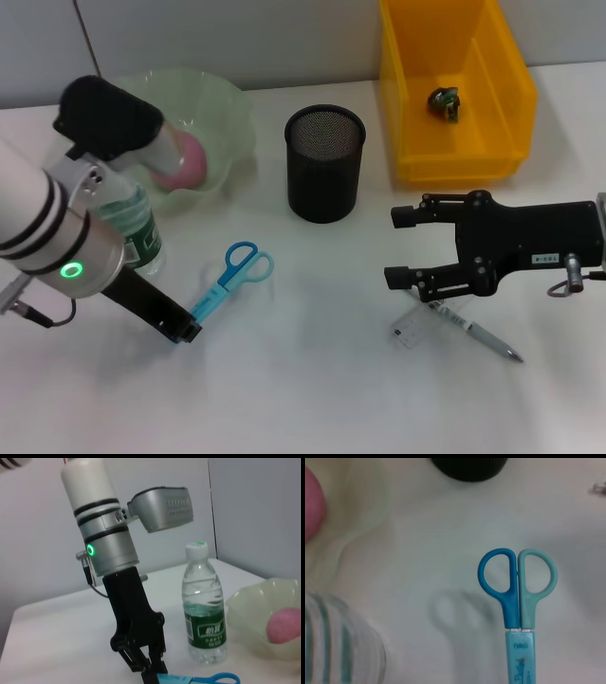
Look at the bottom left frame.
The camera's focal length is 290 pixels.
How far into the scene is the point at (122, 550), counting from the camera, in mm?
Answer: 340 mm.
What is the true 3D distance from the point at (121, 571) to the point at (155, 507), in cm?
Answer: 8 cm.
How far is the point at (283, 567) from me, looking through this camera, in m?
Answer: 0.67 m.
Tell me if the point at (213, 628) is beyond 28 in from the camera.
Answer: No.
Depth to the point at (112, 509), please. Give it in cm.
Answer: 34 cm.
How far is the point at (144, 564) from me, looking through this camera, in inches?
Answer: 35 in.
